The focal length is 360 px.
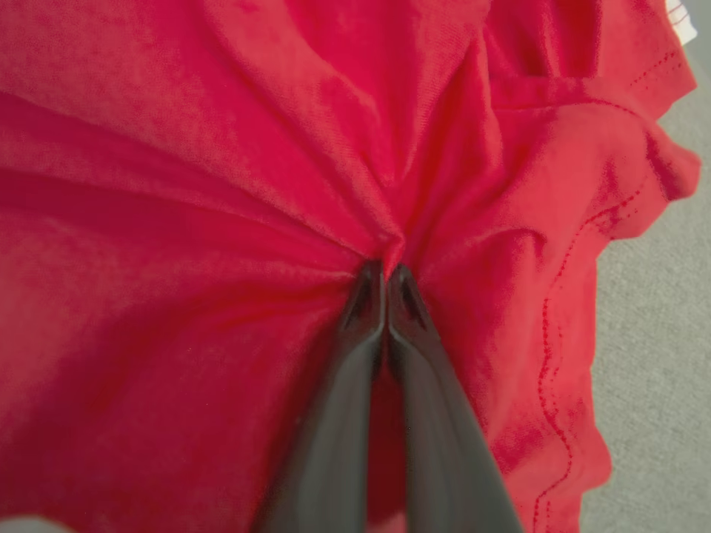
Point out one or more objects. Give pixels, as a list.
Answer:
- red garment (155, 221)

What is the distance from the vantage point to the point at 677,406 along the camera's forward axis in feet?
0.37

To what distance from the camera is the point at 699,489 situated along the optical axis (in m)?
0.12

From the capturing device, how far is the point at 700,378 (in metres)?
0.12

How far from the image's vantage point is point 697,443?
11.6 cm

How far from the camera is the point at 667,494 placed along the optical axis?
110 mm
